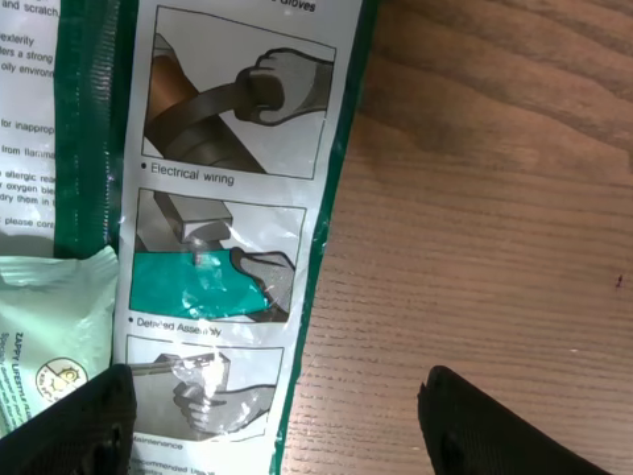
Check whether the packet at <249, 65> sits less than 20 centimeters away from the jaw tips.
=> yes
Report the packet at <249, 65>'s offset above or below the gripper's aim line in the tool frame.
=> up 6.3 centimeters
